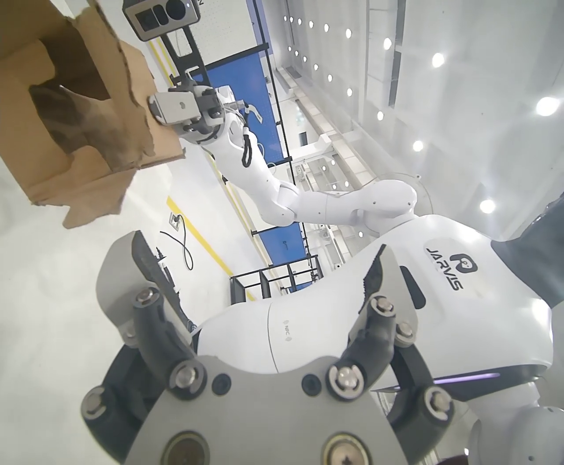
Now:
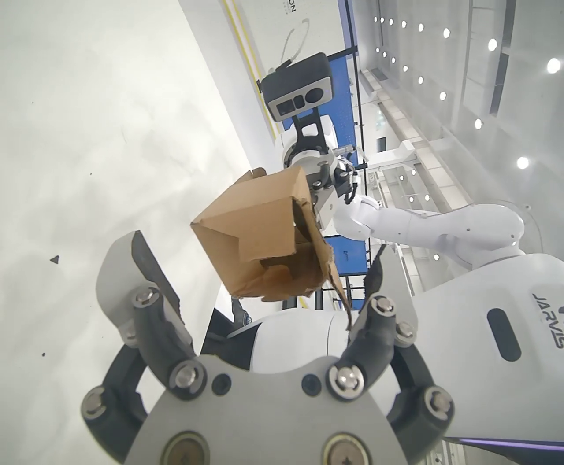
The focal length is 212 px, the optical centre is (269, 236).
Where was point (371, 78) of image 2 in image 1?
[286, 76]
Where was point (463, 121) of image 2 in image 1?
[368, 114]
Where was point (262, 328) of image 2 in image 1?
[203, 332]
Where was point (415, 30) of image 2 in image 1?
[321, 30]
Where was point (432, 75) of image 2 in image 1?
[339, 73]
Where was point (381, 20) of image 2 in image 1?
[291, 19]
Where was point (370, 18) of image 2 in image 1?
[280, 17]
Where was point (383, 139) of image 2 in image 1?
[304, 134]
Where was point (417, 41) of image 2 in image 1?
[324, 41]
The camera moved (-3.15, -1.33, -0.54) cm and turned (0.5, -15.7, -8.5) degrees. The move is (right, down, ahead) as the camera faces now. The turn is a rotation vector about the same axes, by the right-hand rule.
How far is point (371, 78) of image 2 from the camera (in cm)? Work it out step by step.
In image 1: (286, 76)
Lens distortion: too large to triangulate
Depth ≈ 551.8 cm
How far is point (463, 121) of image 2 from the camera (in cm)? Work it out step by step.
In image 1: (368, 114)
Lens distortion: too large to triangulate
Depth ≈ 408.4 cm
